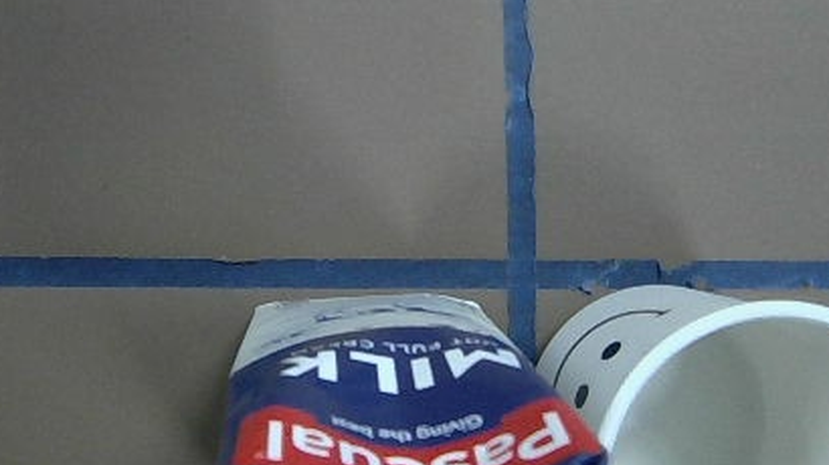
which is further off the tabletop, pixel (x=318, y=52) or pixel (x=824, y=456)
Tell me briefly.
Of pixel (x=318, y=52) and pixel (x=824, y=456), pixel (x=824, y=456) is higher.

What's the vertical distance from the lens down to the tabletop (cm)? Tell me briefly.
The camera is 31.7 cm above the tabletop.

